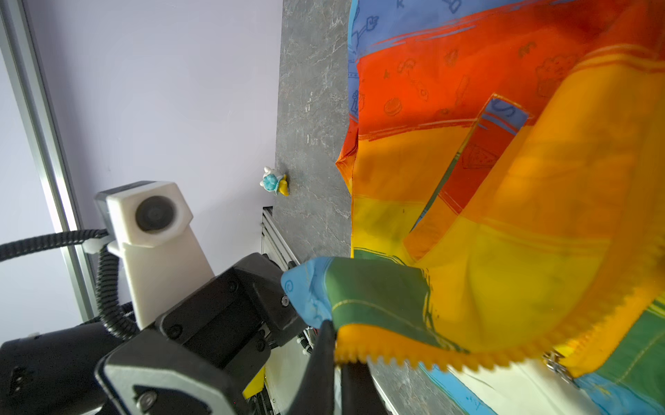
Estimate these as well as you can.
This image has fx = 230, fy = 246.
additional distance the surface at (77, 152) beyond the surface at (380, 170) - 8.6 inches
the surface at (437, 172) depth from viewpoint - 7.2 inches
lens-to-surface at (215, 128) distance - 20.5 inches
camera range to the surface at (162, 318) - 5.4 inches
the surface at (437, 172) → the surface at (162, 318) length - 8.1 inches
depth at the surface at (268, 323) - 6.4 inches
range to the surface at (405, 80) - 6.5 inches
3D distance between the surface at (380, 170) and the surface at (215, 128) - 18.0 inches
